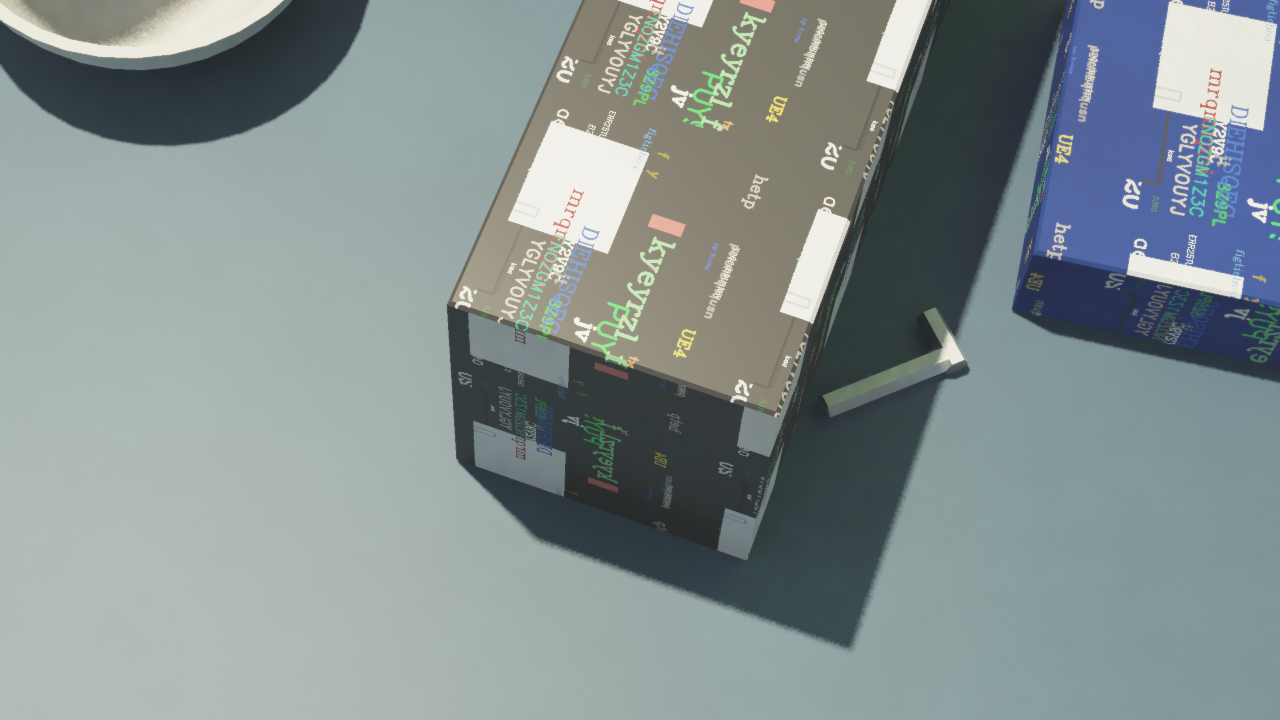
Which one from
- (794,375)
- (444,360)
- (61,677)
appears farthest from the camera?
(444,360)

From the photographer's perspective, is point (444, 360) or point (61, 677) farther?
point (444, 360)

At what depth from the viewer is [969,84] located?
0.608 m

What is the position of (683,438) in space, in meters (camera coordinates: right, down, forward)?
(0.009, 0.016, 0.505)

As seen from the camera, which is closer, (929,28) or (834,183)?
(834,183)

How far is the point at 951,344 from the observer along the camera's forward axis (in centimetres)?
57.1

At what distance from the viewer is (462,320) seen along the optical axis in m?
0.493

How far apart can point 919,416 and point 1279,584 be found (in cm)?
8.8

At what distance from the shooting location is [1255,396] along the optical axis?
1.883 ft

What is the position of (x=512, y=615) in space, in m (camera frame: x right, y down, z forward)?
(-0.028, 0.056, 0.543)

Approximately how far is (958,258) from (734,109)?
9.8cm

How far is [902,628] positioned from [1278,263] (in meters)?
0.118

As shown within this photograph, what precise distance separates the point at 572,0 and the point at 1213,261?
0.170 m

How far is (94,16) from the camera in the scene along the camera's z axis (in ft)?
1.972

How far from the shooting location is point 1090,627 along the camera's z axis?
54.8 centimetres

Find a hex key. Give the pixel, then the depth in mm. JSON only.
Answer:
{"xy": [902, 371], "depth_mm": 567}

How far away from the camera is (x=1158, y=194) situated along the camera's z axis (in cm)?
56.3

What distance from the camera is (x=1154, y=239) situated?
1.830 ft
